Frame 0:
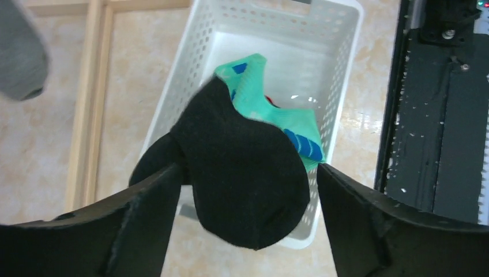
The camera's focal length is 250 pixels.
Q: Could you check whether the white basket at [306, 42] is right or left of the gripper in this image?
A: right
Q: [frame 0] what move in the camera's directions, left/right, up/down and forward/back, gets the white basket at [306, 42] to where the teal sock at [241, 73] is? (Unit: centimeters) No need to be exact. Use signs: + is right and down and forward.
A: (-10, 6, -4)
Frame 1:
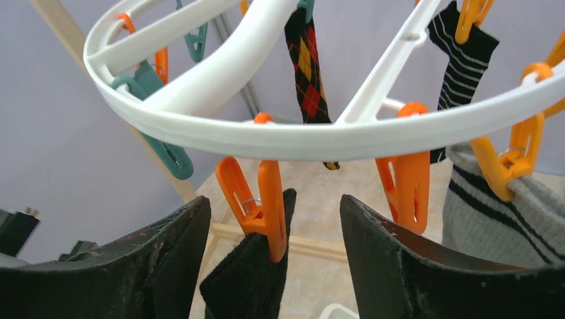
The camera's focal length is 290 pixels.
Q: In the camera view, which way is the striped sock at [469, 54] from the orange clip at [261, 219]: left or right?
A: right
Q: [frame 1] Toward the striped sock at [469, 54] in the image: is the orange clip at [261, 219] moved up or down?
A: up
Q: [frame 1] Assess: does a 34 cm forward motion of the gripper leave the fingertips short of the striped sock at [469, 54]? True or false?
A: false
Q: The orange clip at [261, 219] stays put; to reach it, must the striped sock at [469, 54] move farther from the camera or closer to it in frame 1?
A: closer
